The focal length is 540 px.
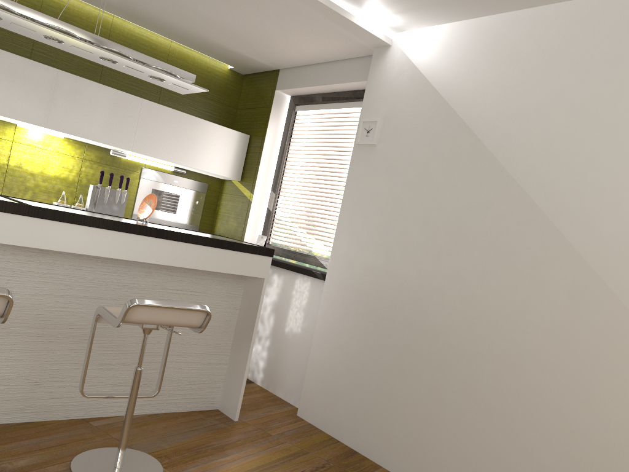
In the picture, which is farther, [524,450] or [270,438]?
[270,438]

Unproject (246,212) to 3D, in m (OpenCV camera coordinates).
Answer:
(-0.62, -0.21, 4.92)

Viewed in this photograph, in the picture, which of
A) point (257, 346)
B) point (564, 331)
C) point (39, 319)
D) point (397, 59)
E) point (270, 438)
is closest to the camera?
point (564, 331)

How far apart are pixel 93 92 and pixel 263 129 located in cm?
147

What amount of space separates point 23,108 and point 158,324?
229 centimetres

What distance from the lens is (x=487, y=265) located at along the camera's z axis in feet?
9.73

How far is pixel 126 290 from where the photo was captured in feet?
10.2

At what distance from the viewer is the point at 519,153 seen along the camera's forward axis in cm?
293

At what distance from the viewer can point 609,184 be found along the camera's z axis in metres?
2.57

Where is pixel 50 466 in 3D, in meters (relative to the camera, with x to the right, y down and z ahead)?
(-1.20, 1.04, 2.47)

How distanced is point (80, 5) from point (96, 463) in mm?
3424

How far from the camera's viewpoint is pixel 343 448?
3432 mm

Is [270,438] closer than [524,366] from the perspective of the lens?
No

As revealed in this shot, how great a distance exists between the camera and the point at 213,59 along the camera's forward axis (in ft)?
16.6

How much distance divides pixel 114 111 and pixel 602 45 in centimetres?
333

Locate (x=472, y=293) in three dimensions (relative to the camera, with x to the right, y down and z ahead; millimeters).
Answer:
(873, 317, 3005)

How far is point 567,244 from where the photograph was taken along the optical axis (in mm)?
2669

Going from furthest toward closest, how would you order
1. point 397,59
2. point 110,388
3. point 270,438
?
point 397,59, point 270,438, point 110,388

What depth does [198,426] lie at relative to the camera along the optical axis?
10.8 ft

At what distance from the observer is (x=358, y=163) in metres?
3.81

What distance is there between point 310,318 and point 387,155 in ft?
4.40

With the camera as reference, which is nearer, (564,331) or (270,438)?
(564,331)

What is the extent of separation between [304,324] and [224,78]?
2516mm
